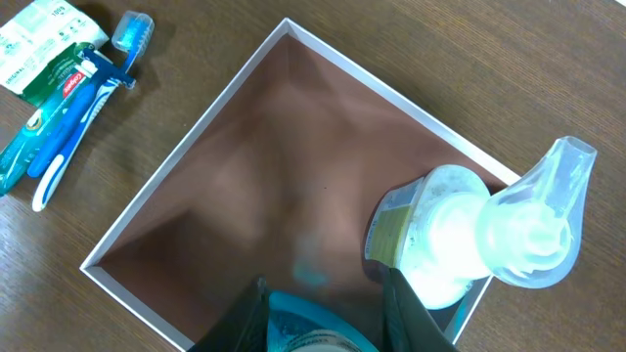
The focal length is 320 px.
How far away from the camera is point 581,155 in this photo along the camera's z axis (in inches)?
4.45

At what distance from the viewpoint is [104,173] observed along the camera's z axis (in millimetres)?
270

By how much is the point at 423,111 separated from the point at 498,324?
0.657 feet

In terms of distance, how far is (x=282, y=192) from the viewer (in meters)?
0.274

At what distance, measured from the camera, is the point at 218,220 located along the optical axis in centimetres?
26.7

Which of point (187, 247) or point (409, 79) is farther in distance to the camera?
point (409, 79)

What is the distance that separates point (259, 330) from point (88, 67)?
0.924 ft

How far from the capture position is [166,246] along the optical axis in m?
0.257

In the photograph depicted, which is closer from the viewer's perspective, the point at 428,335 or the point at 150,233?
the point at 428,335

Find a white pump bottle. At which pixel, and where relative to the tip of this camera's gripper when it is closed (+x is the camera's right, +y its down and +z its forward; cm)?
[460, 240], offset (6.7, -0.6, 4.5)

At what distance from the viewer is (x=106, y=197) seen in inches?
10.49

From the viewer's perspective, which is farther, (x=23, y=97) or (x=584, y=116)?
(x=584, y=116)

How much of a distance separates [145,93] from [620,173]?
0.444 meters

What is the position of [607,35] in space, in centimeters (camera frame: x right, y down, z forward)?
(30.0, -14.1, 31.9)

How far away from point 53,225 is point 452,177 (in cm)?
30.7

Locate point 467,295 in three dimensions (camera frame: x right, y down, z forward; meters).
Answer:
(0.091, 0.070, 0.184)

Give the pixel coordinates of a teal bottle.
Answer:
(313, 328)

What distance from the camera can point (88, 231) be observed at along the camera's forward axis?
0.856 feet

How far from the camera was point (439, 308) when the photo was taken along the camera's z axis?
0.171 m
